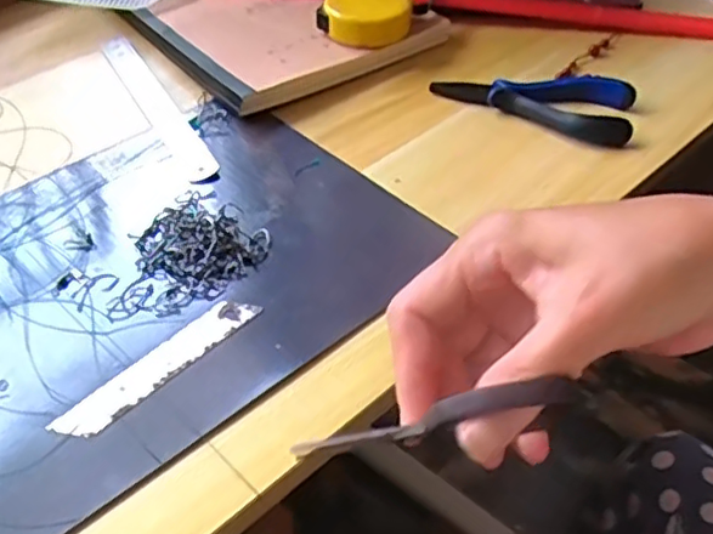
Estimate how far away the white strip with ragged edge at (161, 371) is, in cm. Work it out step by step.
Opposite edges: (64, 435), (245, 304)
True size parallel to the image plane: about 9.8 cm
Size in pixels = sqrt((245 - 64)^2 + (435 - 304)^2) = 223 px
Focal length: about 720 px
Depth = focal length * true size / size in pixels = 720 * 9.8 / 223 = 31.6 cm
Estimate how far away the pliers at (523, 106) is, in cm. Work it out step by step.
Opposite edges: (429, 91), (627, 119)
True size parallel to the image plane: about 12.3 cm
Size in pixels = sqrt((627 - 429)^2 + (119 - 91)^2) = 200 px
Depth = focal length * true size / size in pixels = 720 * 12.3 / 200 = 44.3 cm
